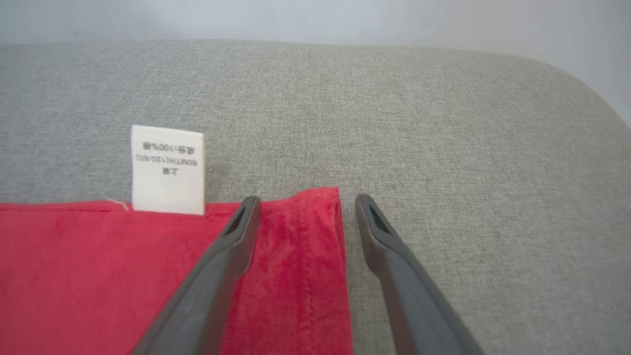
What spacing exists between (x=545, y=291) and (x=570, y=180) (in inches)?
2.60

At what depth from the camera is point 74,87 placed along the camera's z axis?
137mm

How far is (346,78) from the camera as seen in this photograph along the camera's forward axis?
14.4 centimetres

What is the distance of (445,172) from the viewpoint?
0.11 m

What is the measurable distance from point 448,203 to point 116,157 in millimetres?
154

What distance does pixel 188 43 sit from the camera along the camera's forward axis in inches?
6.72

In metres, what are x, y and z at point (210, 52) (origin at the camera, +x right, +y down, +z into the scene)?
(-0.072, -0.097, 0.163)

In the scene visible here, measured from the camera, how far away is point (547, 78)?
0.17 metres

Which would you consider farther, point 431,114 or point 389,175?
point 431,114

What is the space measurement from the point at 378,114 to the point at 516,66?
5.21 inches

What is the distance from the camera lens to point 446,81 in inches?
5.82

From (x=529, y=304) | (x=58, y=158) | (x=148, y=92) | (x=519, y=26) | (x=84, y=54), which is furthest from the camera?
(x=519, y=26)

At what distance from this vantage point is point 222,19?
0.30m

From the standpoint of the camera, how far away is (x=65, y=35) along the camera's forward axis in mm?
314

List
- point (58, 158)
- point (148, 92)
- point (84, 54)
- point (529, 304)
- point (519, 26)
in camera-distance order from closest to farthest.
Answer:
point (529, 304) → point (58, 158) → point (148, 92) → point (84, 54) → point (519, 26)

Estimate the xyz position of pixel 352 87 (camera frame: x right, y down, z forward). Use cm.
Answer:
(2.1, -6.2, 14.0)

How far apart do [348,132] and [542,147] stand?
0.11m

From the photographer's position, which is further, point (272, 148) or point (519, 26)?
point (519, 26)

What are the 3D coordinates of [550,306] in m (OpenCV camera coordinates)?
(0.088, 0.042, 0.086)

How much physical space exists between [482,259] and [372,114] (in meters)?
0.08

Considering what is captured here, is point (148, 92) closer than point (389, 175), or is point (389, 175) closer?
point (389, 175)

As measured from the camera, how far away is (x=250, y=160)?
11.2 cm

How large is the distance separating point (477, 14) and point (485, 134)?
0.28 m
